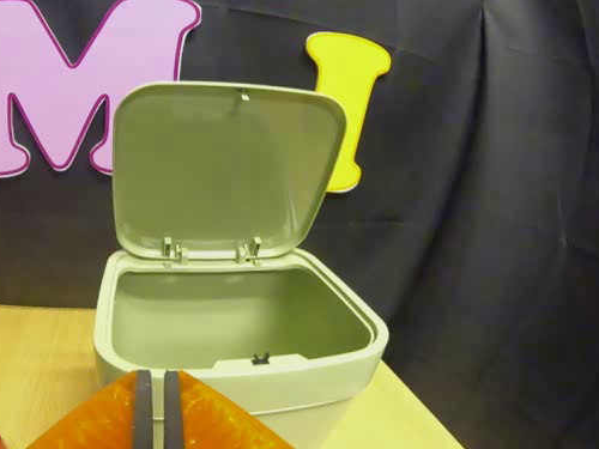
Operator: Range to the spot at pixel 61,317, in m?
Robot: The spot at pixel 61,317 sits about 0.605 m away.
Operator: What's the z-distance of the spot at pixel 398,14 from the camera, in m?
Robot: Approximately 0.574 m.
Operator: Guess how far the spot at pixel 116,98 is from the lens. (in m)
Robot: It's about 0.453 m away.
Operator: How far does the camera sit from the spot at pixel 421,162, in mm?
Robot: Its depth is about 737 mm.
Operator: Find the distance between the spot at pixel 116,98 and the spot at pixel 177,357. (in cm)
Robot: Somewhere around 39.3 cm.
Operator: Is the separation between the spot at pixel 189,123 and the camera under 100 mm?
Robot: No.
